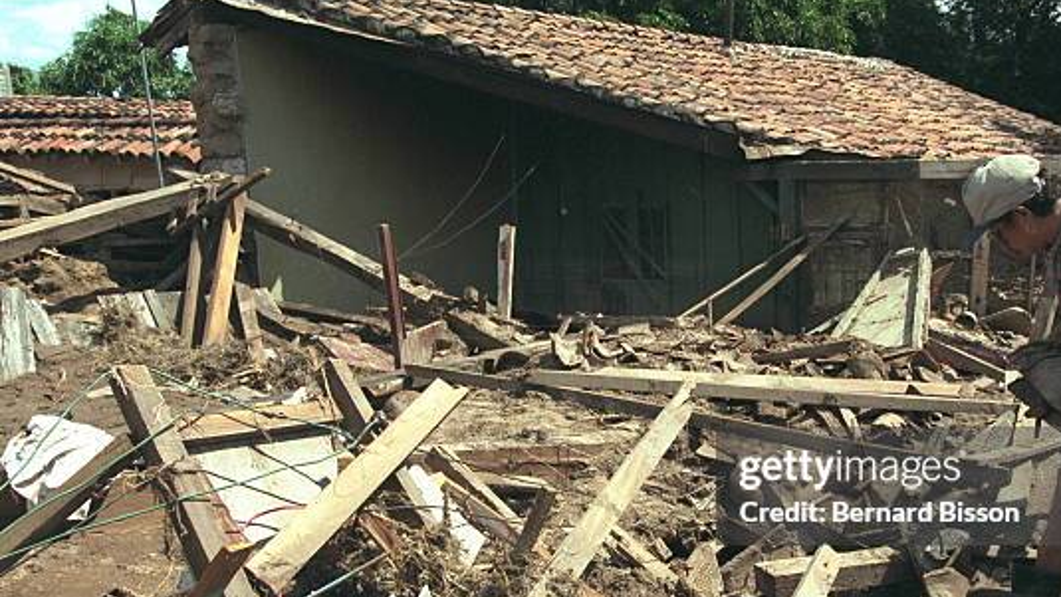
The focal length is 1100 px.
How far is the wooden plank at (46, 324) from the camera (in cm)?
839.1
